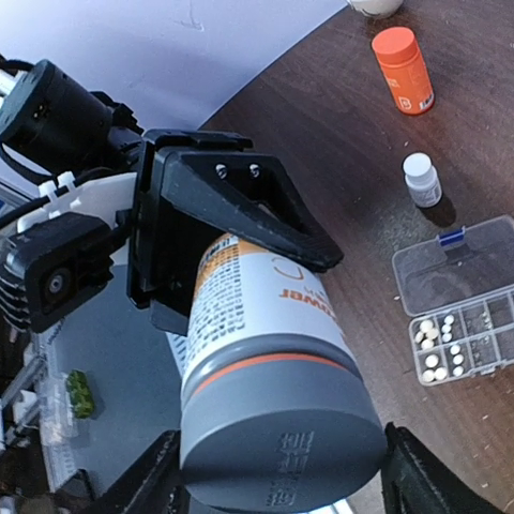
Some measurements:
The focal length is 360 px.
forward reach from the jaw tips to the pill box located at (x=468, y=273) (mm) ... 229
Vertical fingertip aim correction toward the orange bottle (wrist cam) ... up
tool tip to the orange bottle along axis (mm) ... 349
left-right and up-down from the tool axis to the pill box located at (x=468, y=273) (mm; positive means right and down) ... (184, 61)
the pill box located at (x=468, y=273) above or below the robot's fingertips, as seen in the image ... above
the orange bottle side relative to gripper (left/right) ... right
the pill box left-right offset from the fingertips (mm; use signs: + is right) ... 184
